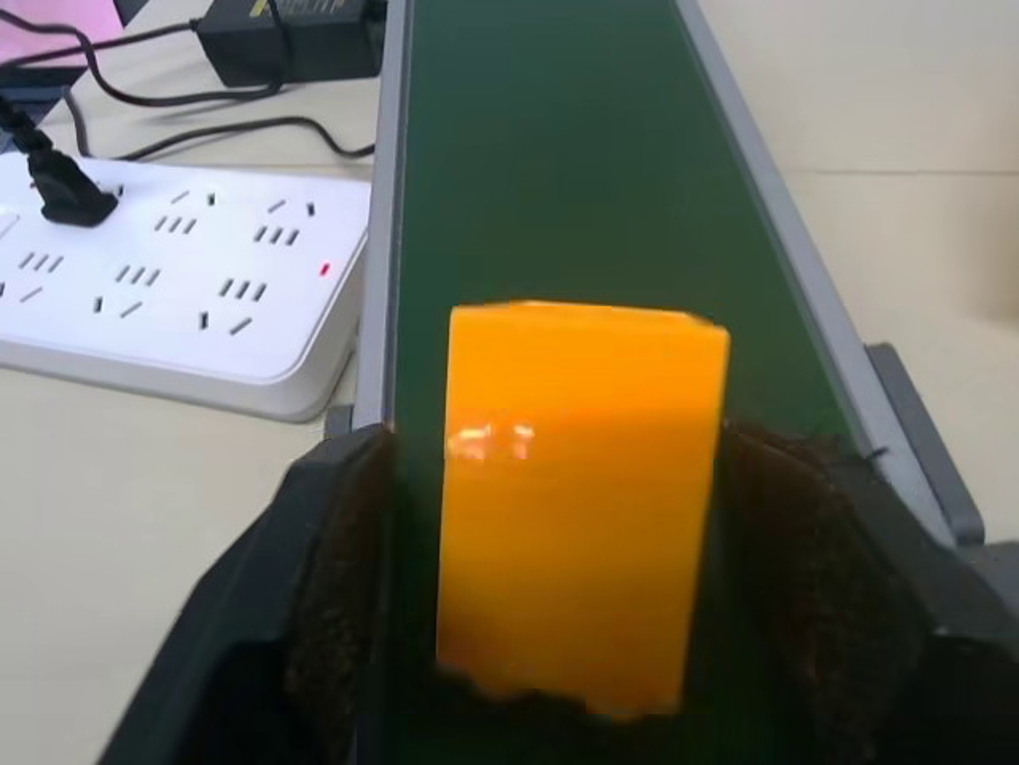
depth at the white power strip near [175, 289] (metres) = 0.24
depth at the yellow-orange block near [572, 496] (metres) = 0.09
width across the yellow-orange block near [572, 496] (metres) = 0.04
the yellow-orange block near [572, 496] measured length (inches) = 2
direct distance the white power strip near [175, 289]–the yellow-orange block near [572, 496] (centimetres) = 21
